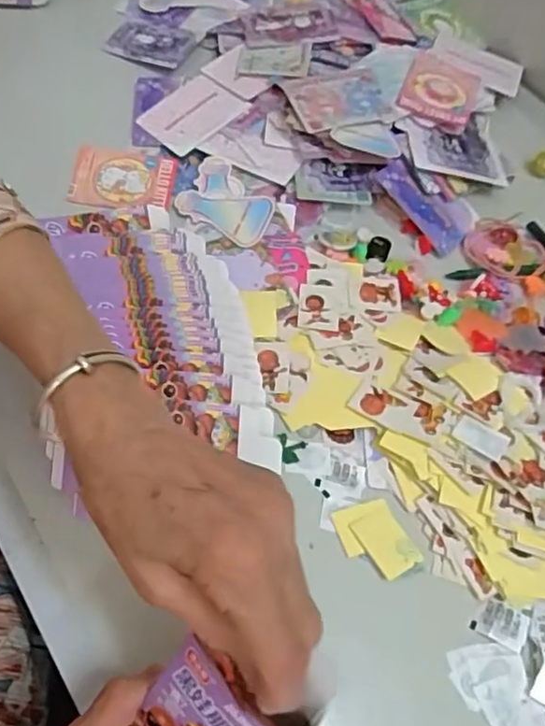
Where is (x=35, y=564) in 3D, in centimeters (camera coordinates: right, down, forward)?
(-15.1, 12.9, 34.0)

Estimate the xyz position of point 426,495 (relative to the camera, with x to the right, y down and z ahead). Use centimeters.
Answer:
(9.5, 9.1, 41.4)

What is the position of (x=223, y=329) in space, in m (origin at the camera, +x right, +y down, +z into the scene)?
(-0.038, -0.020, 0.402)

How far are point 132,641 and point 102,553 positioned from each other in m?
0.06

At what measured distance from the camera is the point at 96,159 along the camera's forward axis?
506 mm

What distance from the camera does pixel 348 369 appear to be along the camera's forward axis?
452 millimetres

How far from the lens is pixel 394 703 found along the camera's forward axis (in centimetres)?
35.6

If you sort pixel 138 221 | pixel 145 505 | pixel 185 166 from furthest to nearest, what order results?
pixel 185 166
pixel 138 221
pixel 145 505

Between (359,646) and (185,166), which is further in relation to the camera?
(185,166)

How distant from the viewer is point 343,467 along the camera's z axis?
42.0cm

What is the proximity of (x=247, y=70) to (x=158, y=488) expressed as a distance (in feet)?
1.59

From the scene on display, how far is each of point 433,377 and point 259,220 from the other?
186mm

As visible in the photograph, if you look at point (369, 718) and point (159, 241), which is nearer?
point (369, 718)

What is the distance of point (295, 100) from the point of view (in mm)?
539

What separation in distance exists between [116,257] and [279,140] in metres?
0.21

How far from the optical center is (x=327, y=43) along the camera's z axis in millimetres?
611

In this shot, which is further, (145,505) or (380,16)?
(380,16)

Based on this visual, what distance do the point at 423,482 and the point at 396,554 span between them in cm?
5.2

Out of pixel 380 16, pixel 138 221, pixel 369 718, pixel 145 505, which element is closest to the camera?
pixel 145 505

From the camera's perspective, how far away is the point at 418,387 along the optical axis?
1.449 ft

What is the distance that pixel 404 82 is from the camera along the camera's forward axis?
58.1 centimetres

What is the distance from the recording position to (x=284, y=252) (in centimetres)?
49.1

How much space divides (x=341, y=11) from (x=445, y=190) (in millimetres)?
242
